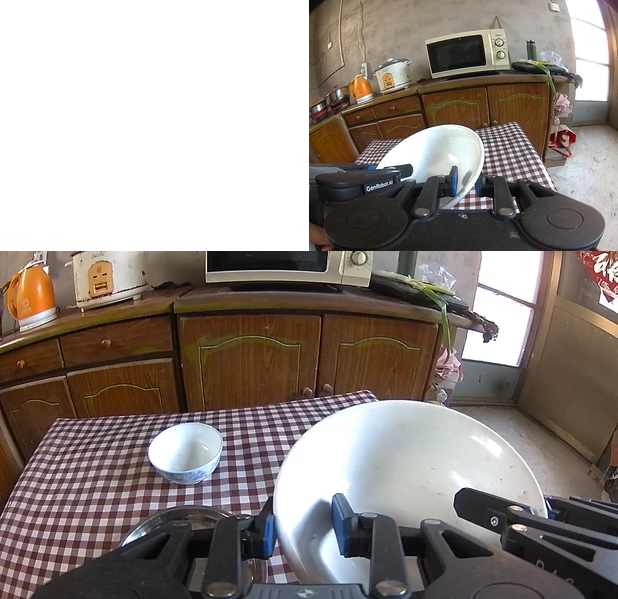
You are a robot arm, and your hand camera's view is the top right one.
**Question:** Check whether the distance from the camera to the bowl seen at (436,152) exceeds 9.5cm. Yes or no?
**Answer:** yes

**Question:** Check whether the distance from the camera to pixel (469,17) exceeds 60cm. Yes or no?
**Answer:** yes

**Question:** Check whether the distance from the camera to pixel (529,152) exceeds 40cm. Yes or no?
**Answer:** yes

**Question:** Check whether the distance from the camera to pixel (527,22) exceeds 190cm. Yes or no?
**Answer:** no

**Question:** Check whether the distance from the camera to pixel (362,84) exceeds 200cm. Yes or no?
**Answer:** no

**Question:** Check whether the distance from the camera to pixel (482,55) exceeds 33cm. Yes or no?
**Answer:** yes

